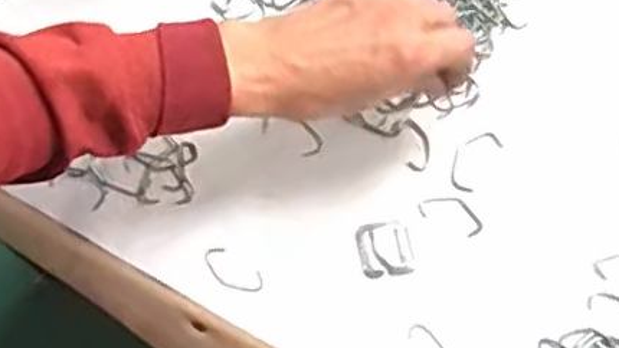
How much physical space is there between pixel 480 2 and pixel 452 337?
214 mm

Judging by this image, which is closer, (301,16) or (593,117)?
(301,16)

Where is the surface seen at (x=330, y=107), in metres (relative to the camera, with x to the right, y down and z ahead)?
(0.010, -0.034, 0.436)

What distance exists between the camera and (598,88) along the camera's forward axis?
54.6cm

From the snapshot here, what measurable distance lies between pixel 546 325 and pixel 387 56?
0.608ft

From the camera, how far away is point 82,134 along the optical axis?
399 millimetres

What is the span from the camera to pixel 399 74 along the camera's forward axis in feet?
1.415

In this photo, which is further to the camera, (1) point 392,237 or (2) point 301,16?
(1) point 392,237

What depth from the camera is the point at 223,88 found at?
0.415 m

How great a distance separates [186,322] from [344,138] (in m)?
0.145

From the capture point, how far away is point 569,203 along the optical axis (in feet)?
1.718

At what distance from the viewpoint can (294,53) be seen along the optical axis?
42.8cm

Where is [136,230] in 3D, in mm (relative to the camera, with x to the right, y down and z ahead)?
(-102, 33, 495)

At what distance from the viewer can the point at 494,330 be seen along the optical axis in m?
0.495

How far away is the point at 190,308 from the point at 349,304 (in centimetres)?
9.1

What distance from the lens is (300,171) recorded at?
1.695ft

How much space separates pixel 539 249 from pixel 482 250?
33 millimetres

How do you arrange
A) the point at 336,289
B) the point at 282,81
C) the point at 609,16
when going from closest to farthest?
1. the point at 282,81
2. the point at 336,289
3. the point at 609,16

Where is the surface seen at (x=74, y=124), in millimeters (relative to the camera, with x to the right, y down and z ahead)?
(-111, -23, 392)

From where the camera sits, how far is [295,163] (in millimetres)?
518

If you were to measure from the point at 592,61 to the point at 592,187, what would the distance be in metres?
0.084

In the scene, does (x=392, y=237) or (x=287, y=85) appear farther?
(x=392, y=237)

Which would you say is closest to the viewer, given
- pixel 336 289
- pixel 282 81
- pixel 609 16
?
pixel 282 81
